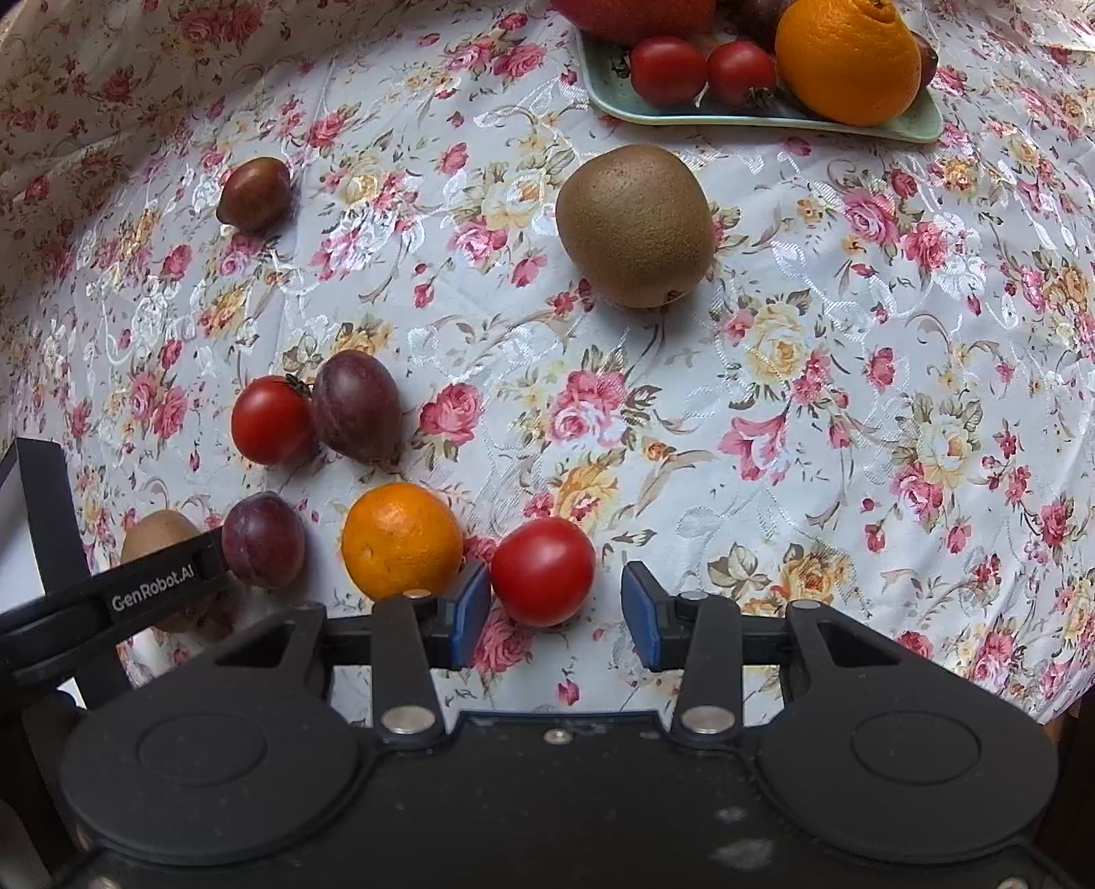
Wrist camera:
1. If you crop this photo a little at a time from the top edge, which of the dark fruit @ column 254, row 193 or the red tomato @ column 543, row 571 gets cut off first? Format: JSON
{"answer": "the dark fruit"}
2. Should a gripper that must stay clear of the dark fruit @ column 254, row 193 avoid moving right from the red tomato @ column 543, row 571, as seen by the camera? Format: JSON
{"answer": "no"}
3. Would pushing the dark fruit @ column 254, row 193 toward the red tomato @ column 543, row 571 send it rightward in this image? Format: JSON
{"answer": "yes"}
4. Cutting the print down the middle and keeping only the right piece, would you still have most of the green plate @ column 753, row 119? Format: JSON
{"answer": "yes"}
